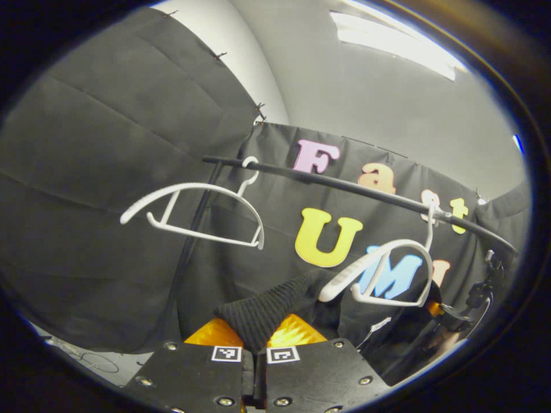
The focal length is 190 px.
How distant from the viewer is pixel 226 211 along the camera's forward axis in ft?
3.272

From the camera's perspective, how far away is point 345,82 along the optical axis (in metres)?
1.749

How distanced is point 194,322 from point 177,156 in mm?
1015

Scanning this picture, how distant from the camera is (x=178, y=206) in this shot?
0.830 metres

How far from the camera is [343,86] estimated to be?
1841 millimetres

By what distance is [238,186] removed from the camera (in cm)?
112.4

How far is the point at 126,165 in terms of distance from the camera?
512 millimetres

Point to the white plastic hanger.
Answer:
(381, 275)

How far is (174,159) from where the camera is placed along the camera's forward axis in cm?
74.5

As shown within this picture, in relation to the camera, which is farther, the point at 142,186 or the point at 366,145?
the point at 366,145

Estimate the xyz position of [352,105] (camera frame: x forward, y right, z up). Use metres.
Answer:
(2.150, 1.178, 1.672)

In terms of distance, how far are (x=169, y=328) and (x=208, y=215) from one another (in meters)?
0.831

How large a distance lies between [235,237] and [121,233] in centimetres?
56.7

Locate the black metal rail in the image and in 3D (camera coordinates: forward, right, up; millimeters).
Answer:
(358, 189), at (303, 149, 34)

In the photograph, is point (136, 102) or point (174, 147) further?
point (174, 147)

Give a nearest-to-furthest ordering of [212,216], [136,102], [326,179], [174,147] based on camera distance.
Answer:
1. [326,179]
2. [136,102]
3. [174,147]
4. [212,216]

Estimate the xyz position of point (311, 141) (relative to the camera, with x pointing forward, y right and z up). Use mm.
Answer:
(1294, 281, 552)

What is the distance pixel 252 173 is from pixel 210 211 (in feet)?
1.300

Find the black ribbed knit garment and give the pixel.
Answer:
[266, 312]

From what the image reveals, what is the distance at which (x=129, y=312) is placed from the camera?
0.525 meters
